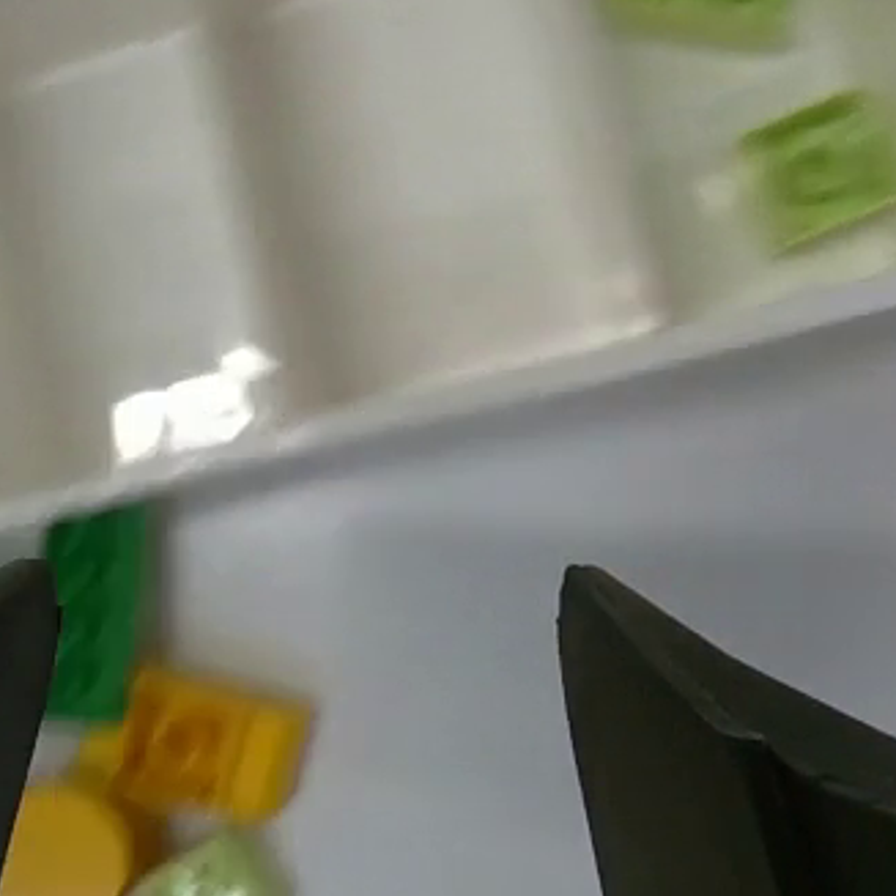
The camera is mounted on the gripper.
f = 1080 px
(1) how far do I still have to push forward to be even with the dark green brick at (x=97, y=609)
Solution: 7.4cm.
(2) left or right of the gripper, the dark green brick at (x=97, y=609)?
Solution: Left.
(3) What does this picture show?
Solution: It shows a blurry close-up of dark gripper fingers near some colorful toy bricks and a white divided tray.
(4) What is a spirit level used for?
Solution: A spirit level is used to check whether a surface is perfectly horizontal or vertical.
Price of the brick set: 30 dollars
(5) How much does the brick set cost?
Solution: The brick set costs 30 dollars.
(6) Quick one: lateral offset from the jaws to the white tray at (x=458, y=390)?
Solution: Right 2.8cm.
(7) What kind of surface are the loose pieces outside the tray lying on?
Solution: A plain, pale grey surface.
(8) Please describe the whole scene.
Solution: A white tray with compartments fills the top of the view, and two light green toy bricks sit in it at the right. Below it on a pale surface are a dark green brick, an orange-yellow brick, a rounded yellow piece and a pale green object. Two dark gripper fingers reach in from the lower left and lower right.
